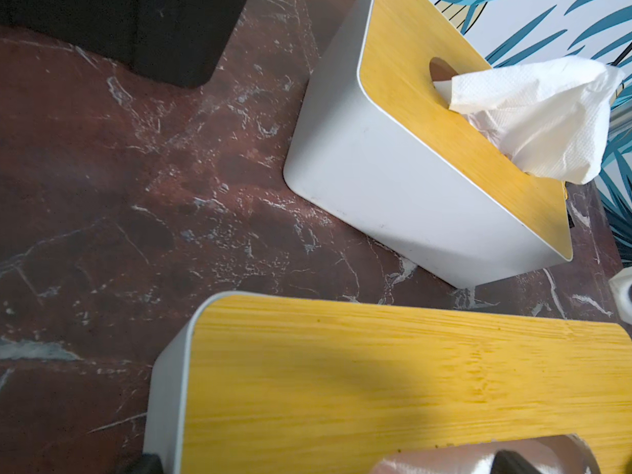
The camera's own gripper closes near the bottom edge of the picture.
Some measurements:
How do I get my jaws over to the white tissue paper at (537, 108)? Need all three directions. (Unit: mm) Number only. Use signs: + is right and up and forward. [+129, +77, +167]
